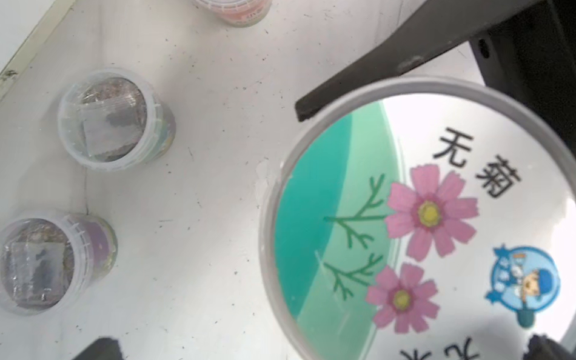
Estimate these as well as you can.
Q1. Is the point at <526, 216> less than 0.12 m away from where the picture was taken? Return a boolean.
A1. true

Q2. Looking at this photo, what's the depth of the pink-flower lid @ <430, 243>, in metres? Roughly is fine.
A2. 0.10 m or so.

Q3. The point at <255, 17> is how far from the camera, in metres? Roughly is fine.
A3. Close to 0.34 m.

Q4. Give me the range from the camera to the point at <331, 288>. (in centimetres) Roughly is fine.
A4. 11 cm.

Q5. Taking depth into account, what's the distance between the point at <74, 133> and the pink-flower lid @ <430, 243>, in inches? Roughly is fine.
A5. Estimated: 11 in.

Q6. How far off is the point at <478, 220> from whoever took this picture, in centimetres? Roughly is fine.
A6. About 10 cm from the camera.

